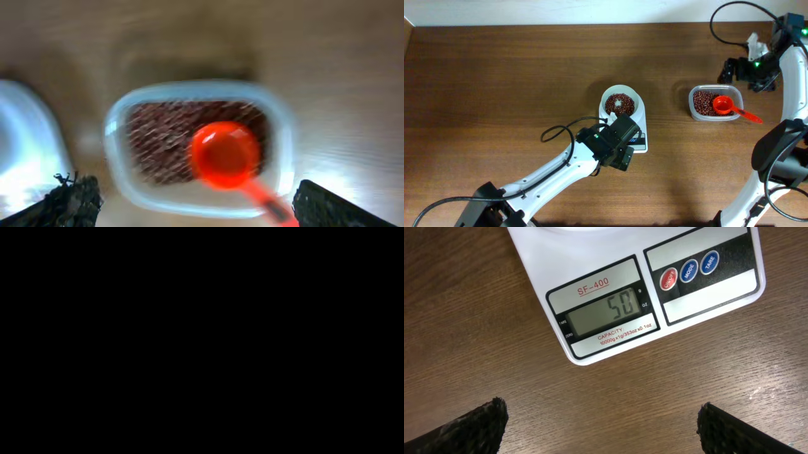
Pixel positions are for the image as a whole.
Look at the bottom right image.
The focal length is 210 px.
Compute the x-y correction (tool frame, no approach) needed to point the gripper at the scale at pixel (593, 252). Use inches.
Answer: left: 0.3 inches / up: 2.6 inches
if the hand moves 6 inches straight ahead, does it still fall short of the scale at pixel (593, 252)
Answer: no
